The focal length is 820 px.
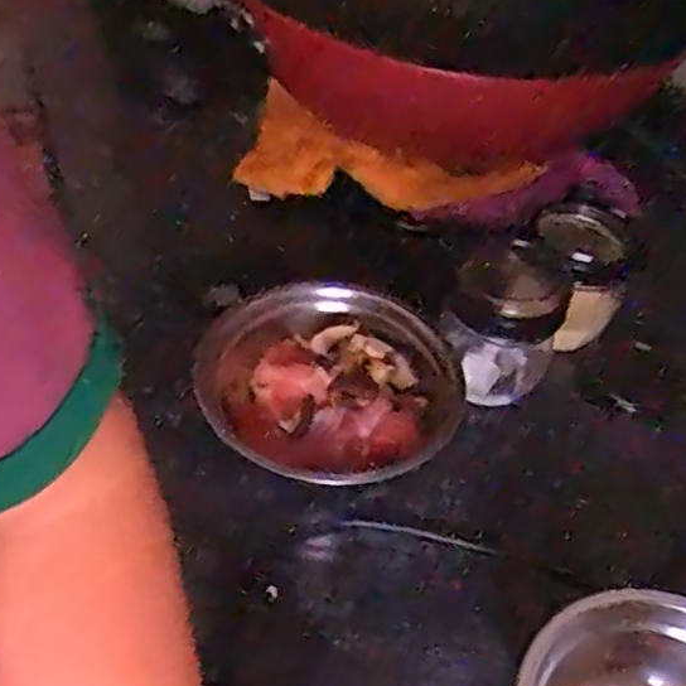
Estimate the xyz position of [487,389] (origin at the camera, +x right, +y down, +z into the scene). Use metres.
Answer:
(0.097, 0.031, 0.553)

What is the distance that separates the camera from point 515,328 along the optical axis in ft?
1.746

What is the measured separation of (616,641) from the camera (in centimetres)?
40.6

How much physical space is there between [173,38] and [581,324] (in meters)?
0.364

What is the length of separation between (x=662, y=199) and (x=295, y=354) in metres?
0.253

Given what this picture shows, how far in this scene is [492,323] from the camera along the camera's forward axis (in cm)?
53.6

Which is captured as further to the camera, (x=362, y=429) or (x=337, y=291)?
(x=337, y=291)

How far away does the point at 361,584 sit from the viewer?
466 millimetres

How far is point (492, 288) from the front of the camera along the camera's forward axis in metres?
0.553

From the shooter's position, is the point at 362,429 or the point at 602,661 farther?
the point at 362,429

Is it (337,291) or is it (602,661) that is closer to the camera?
(602,661)

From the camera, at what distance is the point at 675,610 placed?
0.408 meters

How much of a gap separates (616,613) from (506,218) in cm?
31.0

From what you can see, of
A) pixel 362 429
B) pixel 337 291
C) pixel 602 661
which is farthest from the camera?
pixel 337 291

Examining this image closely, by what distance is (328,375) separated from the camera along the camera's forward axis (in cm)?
51.7

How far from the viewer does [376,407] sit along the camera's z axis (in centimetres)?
50.3

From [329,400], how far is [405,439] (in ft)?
0.180

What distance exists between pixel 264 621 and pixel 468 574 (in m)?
0.118

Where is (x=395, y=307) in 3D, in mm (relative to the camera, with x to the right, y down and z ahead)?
(35, -24, 547)

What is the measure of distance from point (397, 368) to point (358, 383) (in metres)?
0.046

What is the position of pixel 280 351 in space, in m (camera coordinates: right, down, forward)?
(-0.042, 0.006, 0.551)

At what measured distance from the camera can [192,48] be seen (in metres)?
0.608

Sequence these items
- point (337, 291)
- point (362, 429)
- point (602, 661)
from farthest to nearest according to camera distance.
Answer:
point (337, 291)
point (362, 429)
point (602, 661)
